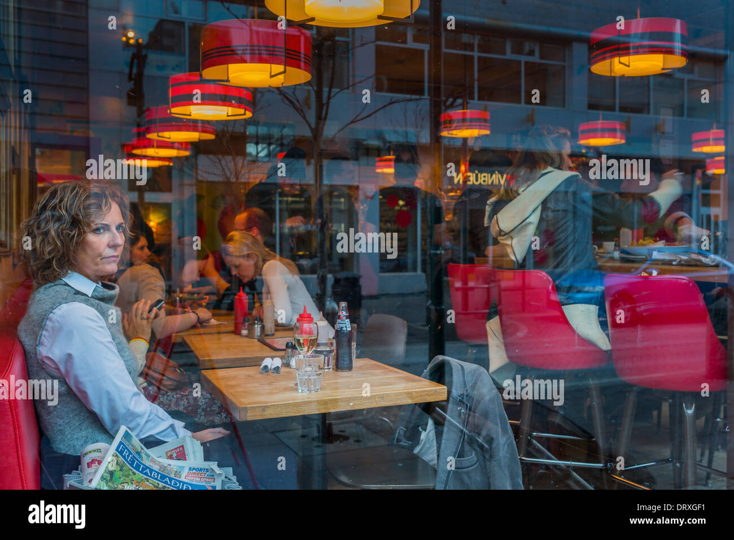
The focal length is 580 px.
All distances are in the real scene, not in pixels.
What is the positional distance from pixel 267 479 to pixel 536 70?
11.2m

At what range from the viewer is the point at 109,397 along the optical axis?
1710 mm

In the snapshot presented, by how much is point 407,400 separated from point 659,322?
4.26 ft

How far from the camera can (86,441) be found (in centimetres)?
171

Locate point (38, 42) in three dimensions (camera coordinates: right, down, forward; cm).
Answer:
(-385, -267, 680)

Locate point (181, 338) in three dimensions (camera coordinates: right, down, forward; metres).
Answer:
(-0.98, 0.36, 3.07)

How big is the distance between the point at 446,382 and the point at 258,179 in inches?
368

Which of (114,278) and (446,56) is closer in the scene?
(114,278)

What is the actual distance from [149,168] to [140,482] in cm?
929

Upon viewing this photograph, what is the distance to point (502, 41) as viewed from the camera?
10305 mm

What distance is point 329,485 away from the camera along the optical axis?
2135mm

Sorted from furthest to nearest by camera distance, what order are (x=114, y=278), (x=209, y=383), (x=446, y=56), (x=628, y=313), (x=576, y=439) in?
(x=446, y=56)
(x=114, y=278)
(x=576, y=439)
(x=628, y=313)
(x=209, y=383)

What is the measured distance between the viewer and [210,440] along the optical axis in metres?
2.05

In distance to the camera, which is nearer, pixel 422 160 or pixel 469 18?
pixel 469 18

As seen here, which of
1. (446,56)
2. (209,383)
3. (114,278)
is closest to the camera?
(209,383)

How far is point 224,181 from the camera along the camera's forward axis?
10.1 meters

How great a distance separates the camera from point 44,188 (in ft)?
6.95

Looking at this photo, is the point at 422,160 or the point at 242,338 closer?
the point at 242,338

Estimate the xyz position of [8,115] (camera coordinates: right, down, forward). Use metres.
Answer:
(-2.19, -0.94, 3.54)

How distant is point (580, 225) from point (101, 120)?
328 inches

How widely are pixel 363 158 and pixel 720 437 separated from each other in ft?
32.6

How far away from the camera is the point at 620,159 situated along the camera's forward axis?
7980 millimetres

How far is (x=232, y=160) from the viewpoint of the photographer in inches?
397
